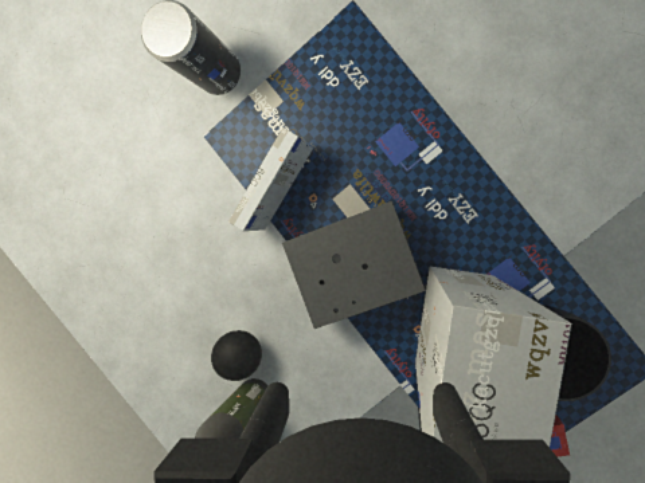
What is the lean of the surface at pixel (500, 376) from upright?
90 degrees

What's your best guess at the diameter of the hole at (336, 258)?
0.5 in

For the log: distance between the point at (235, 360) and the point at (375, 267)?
8.6 in

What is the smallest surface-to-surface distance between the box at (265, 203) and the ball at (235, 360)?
5.5 in

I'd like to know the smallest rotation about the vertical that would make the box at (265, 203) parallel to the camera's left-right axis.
58 degrees

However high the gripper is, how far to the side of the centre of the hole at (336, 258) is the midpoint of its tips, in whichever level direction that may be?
2.7 in

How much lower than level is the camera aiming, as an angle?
78 degrees

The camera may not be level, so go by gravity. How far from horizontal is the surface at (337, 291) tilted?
0 degrees

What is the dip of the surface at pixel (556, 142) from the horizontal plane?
0 degrees

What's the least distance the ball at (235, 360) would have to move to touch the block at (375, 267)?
3.6 in

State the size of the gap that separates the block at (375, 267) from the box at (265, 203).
1.8 in

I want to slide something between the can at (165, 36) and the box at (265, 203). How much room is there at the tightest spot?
4.7 in

